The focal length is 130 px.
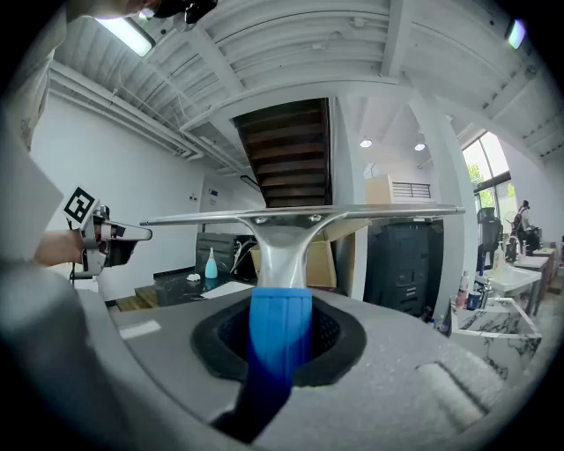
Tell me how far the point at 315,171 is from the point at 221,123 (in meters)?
1.589

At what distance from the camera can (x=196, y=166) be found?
2.390 meters

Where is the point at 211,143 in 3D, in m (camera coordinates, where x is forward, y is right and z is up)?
(1.878, -1.174, 1.332)

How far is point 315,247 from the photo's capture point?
0.755m

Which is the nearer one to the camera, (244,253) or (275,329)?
(275,329)

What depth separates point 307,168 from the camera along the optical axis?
6.517 ft

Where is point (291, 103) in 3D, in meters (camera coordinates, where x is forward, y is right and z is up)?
(1.328, 0.112, 1.488)

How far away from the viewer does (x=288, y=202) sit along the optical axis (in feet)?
8.865

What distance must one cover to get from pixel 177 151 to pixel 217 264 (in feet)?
7.219

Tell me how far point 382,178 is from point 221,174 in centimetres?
348.2

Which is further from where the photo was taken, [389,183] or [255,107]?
[389,183]

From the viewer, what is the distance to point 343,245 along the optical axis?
136.7cm

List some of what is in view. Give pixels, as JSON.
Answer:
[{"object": "squeegee", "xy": [284, 231]}]

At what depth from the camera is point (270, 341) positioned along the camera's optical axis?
6.4cm

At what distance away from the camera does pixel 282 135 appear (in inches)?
65.11

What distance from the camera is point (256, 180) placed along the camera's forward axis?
2.290 m

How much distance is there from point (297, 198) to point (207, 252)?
195.7cm

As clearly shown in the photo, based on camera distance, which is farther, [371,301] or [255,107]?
[255,107]
